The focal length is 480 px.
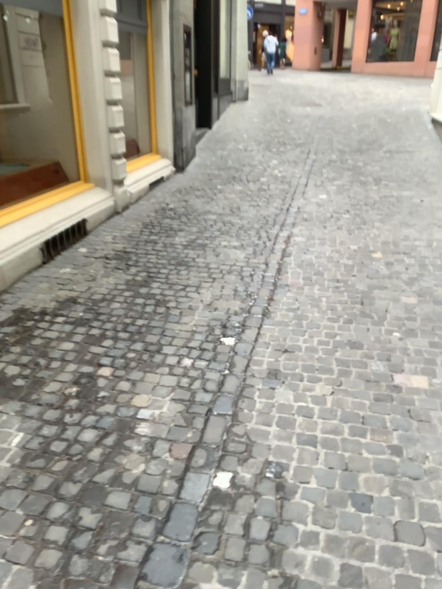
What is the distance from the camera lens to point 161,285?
3.85m

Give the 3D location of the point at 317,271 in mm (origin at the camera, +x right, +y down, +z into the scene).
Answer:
(822, -140, 4078)

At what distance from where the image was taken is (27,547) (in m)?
1.75

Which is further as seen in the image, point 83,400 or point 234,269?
point 234,269

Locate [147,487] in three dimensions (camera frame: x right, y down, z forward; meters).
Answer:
(-0.30, 0.83, 2.02)

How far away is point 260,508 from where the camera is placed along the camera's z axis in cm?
192

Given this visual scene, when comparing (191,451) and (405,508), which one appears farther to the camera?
(191,451)

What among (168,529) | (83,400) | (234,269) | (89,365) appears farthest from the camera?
(234,269)

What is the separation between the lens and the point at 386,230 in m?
4.88

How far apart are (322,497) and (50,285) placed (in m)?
2.76

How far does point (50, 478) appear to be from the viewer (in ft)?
6.74

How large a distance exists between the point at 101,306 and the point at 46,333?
1.59 ft

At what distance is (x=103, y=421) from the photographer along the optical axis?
2400 millimetres

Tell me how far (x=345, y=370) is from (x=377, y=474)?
2.55ft

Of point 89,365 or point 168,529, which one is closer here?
point 168,529

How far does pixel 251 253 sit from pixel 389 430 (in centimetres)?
240

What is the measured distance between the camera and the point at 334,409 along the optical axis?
247cm

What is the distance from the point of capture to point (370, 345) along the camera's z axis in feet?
9.94

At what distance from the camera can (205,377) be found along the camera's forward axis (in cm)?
275

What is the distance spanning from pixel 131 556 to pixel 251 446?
730 millimetres

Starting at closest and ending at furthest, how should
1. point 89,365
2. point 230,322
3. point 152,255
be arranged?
1. point 89,365
2. point 230,322
3. point 152,255

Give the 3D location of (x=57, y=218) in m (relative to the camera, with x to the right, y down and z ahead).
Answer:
(-1.55, -0.66, 4.63)

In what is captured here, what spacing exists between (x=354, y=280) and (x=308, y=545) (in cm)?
249
